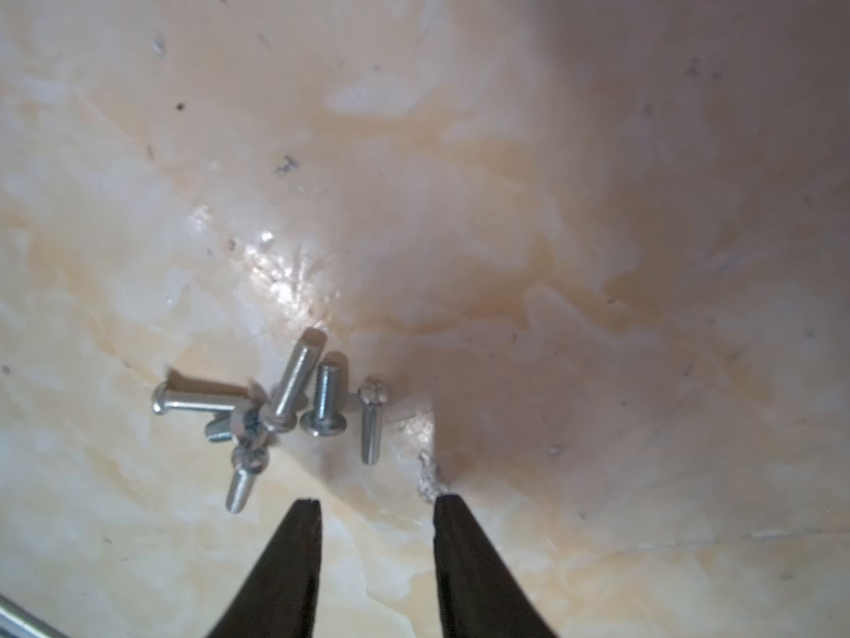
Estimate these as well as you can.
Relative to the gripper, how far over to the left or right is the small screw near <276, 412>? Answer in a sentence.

The horizontal offset in the image from the tool tip to the small screw near <276, 412> is 2.6 cm left.

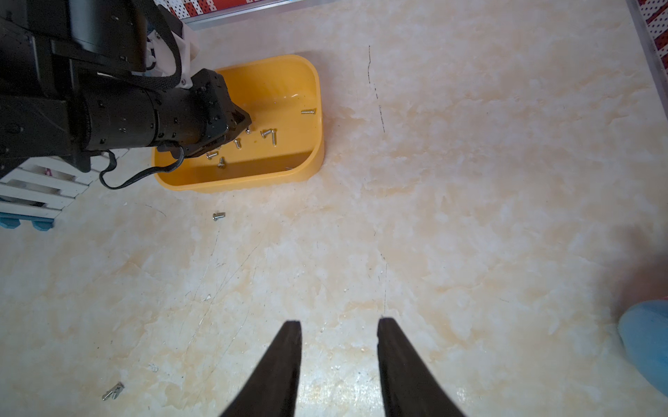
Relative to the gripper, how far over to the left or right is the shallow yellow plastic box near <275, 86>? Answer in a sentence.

The horizontal offset in the image from the tool tip to the shallow yellow plastic box near <275, 86> is 9.7 cm left.

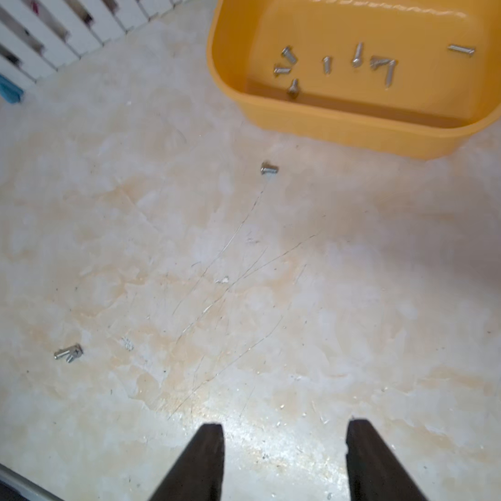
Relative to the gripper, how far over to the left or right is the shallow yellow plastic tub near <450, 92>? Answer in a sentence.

The horizontal offset in the image from the tool tip to the shallow yellow plastic tub near <450, 92> is 15.6 cm right.

